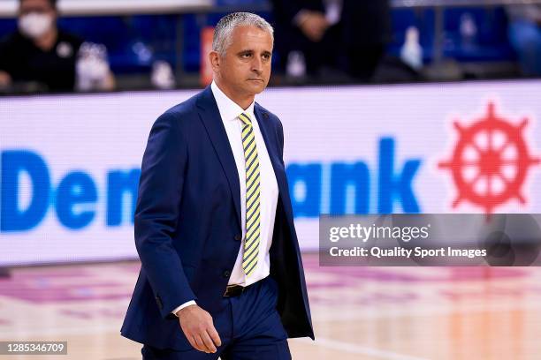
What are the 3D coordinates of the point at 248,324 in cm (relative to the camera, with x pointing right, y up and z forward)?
(-7, -46, 733)

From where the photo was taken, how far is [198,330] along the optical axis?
661cm

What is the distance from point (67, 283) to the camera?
16250 mm

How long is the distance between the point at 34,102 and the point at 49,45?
301 cm

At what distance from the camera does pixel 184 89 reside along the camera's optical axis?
16.7 m

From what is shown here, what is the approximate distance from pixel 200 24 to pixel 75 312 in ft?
40.9

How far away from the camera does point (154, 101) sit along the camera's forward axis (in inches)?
658

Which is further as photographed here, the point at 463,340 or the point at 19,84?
the point at 19,84

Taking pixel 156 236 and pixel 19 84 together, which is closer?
pixel 156 236

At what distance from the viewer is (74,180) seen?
1580 cm

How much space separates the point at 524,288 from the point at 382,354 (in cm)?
393

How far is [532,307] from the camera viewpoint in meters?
14.8

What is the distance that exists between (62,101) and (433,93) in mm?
2712

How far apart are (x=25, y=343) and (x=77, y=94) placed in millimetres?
3905

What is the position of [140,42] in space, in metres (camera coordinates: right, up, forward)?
(-1.47, 1.57, 26.16)

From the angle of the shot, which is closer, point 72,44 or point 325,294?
point 325,294

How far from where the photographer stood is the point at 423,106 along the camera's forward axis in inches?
660

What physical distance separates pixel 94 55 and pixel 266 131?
1438cm

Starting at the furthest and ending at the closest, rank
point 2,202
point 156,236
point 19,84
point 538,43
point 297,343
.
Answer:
point 538,43 → point 19,84 → point 2,202 → point 297,343 → point 156,236

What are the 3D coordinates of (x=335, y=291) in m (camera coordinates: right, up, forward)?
(0.45, -0.77, 15.83)

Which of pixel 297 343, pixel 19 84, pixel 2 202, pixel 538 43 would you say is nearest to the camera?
pixel 297 343

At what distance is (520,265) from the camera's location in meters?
17.3

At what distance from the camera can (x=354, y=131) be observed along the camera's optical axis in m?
16.7
